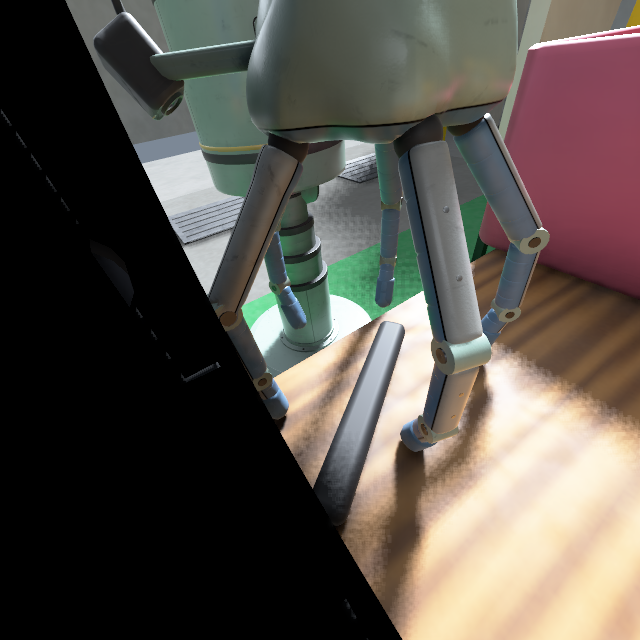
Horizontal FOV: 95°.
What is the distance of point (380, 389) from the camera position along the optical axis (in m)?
0.179

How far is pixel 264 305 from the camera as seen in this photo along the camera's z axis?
1.529m

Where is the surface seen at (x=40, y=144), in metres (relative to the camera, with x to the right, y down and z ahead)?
(-0.088, -0.055, 0.092)

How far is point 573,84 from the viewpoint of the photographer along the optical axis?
8.08 inches

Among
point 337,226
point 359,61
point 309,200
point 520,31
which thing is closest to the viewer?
point 359,61

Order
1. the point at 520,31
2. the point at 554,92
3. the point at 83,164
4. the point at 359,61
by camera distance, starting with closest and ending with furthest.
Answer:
the point at 359,61 < the point at 83,164 < the point at 554,92 < the point at 520,31

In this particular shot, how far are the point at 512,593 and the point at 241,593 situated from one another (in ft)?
0.447

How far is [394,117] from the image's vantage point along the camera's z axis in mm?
81

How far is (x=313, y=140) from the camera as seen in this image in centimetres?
10.0

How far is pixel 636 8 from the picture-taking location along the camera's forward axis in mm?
1415

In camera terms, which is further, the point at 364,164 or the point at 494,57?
the point at 364,164

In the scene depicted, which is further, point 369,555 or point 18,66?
point 369,555

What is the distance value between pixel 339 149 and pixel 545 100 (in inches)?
15.67

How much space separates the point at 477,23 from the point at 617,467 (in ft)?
0.658

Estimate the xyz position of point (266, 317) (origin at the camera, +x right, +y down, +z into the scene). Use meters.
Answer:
(-0.191, -0.009, 1.036)

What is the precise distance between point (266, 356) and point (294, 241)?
0.377m

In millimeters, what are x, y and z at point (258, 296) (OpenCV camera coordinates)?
(-338, -129, 1599)

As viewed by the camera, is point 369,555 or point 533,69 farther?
point 533,69

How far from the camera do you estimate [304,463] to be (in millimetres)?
165

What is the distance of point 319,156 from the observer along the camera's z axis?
1.717 feet

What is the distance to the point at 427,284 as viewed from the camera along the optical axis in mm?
96

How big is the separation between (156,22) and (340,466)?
8.671 m

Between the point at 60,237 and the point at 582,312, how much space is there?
0.313 metres
